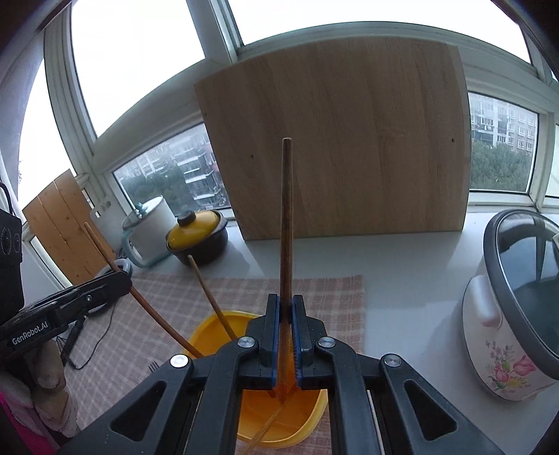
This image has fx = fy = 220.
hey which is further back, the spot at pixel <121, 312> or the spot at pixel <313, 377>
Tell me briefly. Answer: That would be the spot at pixel <121, 312>.
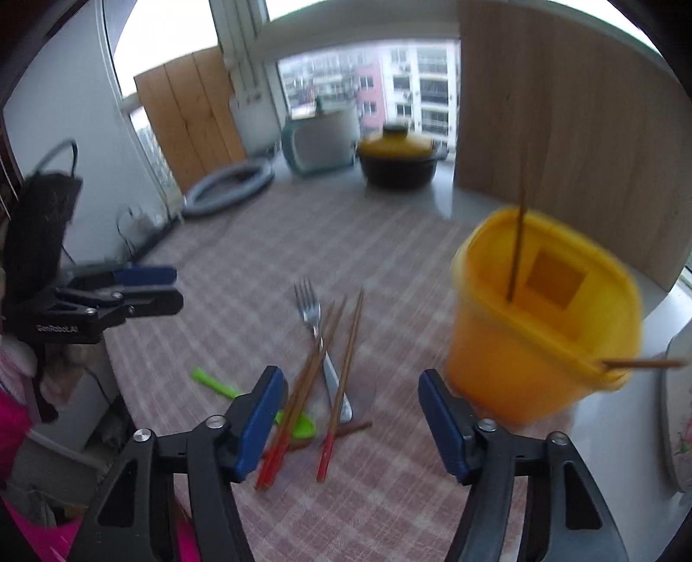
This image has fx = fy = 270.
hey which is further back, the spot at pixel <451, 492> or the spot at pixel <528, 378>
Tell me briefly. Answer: That would be the spot at pixel <451, 492>.
